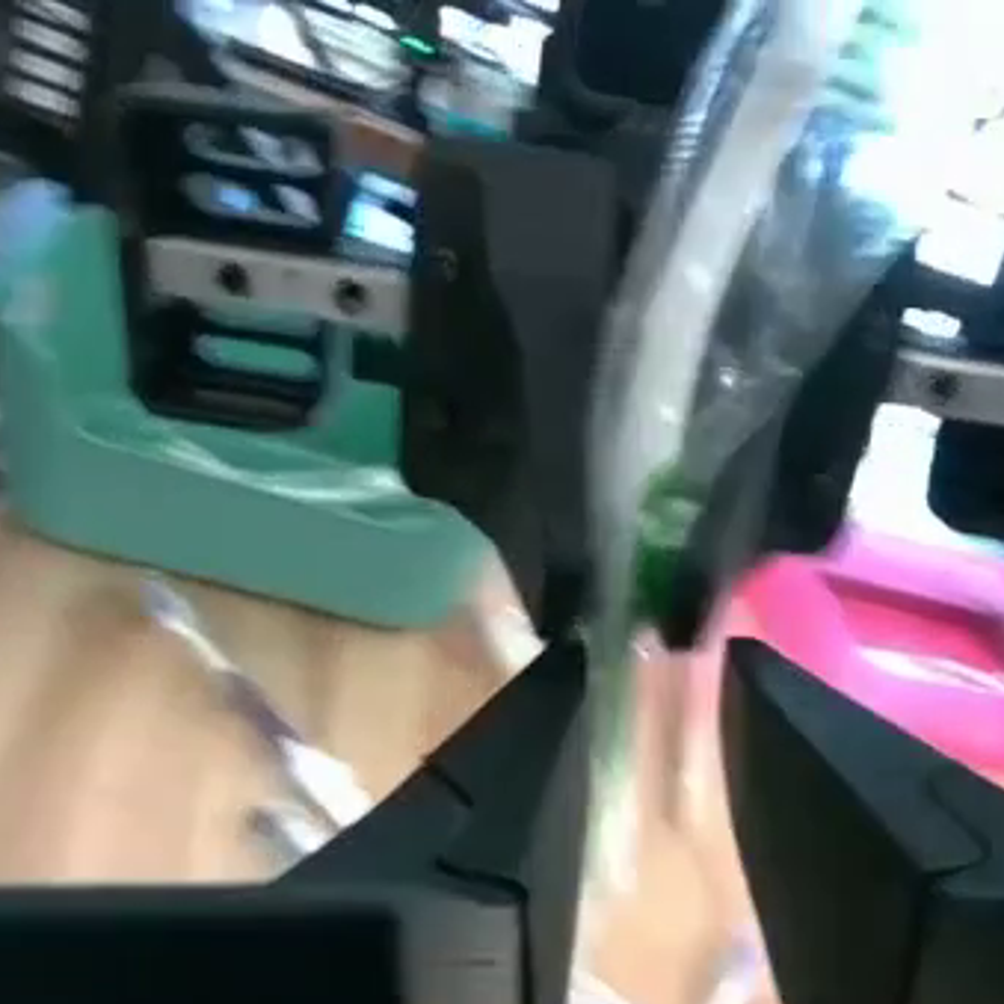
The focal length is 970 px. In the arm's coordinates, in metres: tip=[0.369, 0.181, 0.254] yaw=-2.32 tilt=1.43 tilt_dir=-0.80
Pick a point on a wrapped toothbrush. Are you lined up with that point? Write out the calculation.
Wrapped toothbrush: pixel (658, 516)
Where the gripper would land if lowered vertically: below the picture
Gap right in the picture: about -0.010 m
Gap up in the picture: about 0.000 m
Picture right, in the arm's axes = (cos(yaw), sin(yaw)) = (cos(-2.32), sin(-2.32)) = (-0.681, -0.732)
Picture up, in the arm's axes = (-sin(yaw), cos(yaw)) = (0.732, -0.681)
Move = gap right * picture right + gap up * picture up = -0.010 * (-0.681, -0.732) + 0.000 * (0.732, -0.681) = (0.007, 0.007) m
Target = tip + move = (0.369, 0.181) + (0.007, 0.007) = (0.376, 0.188) m
Length of the move = sqrt(0.007^2 + 0.007^2) = 0.010 m
Lined up (within 0.02 m)? 0.010 < 0.02, so yes
